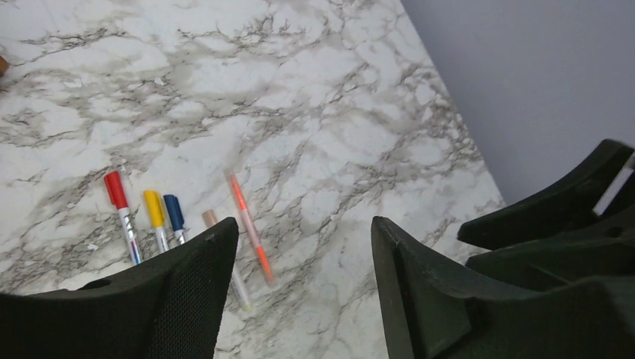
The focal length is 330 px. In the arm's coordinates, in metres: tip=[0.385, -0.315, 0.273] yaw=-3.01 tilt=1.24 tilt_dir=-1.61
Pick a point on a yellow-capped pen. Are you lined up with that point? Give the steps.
Yellow-capped pen: pixel (153, 198)
Spot straight below the gripper: (209, 265)
Offset right in the image ~ -0.068 m
Offset up in the image ~ 0.066 m
Image right, in the arm's axes = (cos(yaw), sin(yaw)) = (cos(-3.01), sin(-3.01)) = (-0.991, -0.131)
Image up, in the arm's axes = (-sin(yaw), cos(yaw)) = (0.131, -0.991)
Move = offset right * image right + offset up * image up = -0.068 * (-0.991, -0.131) + 0.066 * (0.131, -0.991) = (0.076, -0.056) m
New position = tip + move = (0.385, -0.315) + (0.076, -0.056) = (0.461, -0.371) m
Distance to move = sqrt(0.076**2 + (-0.056)**2) = 0.094 m
Lined up (within 0.02 m)? 0.094 >= 0.02, so no
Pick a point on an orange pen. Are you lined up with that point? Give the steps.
Orange pen: pixel (245, 215)
Spot straight below the gripper: (209, 265)
Offset right in the image ~ 0.036 m
Offset up in the image ~ 0.061 m
Image right, in the arm's axes = (cos(yaw), sin(yaw)) = (cos(-3.01), sin(-3.01)) = (-0.991, -0.131)
Image up, in the arm's axes = (-sin(yaw), cos(yaw)) = (0.131, -0.991)
Move = offset right * image right + offset up * image up = 0.036 * (-0.991, -0.131) + 0.061 * (0.131, -0.991) = (-0.028, -0.065) m
New position = tip + move = (0.385, -0.315) + (-0.028, -0.065) = (0.357, -0.380) m
Distance to move = sqrt((-0.028)**2 + (-0.065)**2) = 0.071 m
Lined up (within 0.02 m)? 0.071 >= 0.02, so no
